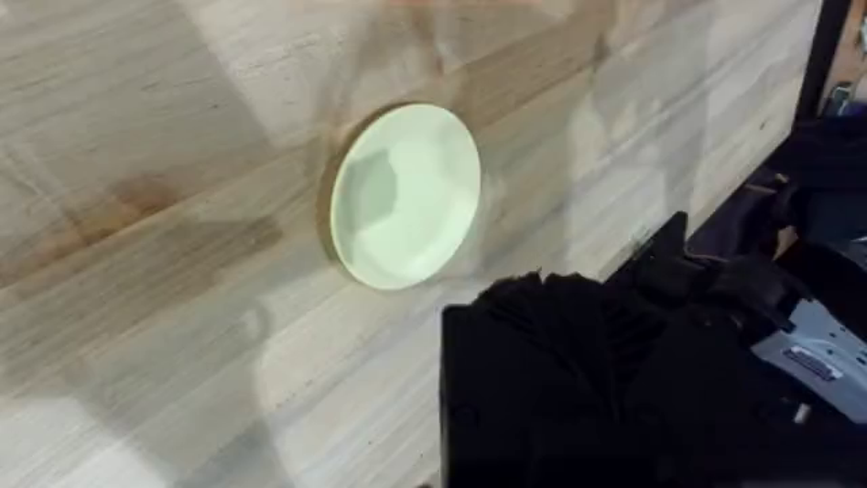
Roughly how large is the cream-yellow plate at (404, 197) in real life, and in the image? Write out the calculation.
True size ≈ 11.6 cm
Edges: (367, 285), (443, 109)
Size in the image = sqrt((443 - 367)^2 + (285 - 109)^2) = 192 px
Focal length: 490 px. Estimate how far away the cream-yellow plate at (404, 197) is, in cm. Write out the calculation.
Distance = focal length * true size / size in the image = 490 * 11.6 / 192 = 29.6 cm
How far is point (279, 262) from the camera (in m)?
0.262
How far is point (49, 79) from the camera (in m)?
0.175
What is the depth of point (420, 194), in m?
0.310
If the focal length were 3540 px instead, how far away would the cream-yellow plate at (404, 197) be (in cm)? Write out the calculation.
Distance = focal length * true size / size in the image = 3540 * 11.6 / 192 = 213.9 cm
